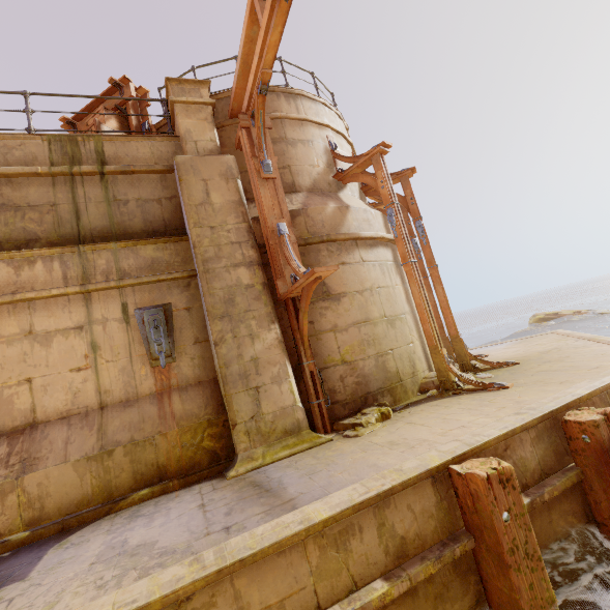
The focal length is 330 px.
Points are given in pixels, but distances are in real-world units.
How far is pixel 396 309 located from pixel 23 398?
6268mm

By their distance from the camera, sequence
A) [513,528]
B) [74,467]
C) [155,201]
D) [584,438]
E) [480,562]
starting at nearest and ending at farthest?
[513,528], [480,562], [584,438], [74,467], [155,201]

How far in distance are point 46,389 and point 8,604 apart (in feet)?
8.52

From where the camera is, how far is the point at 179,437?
4736mm

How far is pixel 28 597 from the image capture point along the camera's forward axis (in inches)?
109

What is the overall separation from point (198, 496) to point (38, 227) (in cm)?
474

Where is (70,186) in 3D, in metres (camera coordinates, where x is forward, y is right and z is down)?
(5.48, -3.92, -1.98)

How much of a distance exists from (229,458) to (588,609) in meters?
4.40

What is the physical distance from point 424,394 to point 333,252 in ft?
10.7

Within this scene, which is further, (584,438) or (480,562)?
(584,438)

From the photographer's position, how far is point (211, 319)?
205 inches

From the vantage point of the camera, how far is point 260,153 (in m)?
5.64

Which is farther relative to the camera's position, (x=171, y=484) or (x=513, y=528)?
(x=171, y=484)

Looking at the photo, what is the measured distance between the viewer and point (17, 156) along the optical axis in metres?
5.29

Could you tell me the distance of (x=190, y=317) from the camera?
18.1 ft

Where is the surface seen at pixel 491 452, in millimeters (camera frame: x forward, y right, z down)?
(3584, 1985, 1561)

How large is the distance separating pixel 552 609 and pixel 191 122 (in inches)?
321

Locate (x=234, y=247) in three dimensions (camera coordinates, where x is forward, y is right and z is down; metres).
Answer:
(5.67, -1.21, -1.00)

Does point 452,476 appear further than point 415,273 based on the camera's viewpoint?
No

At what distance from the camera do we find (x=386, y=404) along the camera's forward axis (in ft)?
19.5

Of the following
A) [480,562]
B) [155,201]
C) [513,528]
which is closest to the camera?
[513,528]

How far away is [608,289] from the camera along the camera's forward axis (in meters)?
79.3

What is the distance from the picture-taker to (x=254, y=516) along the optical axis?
3.18 m
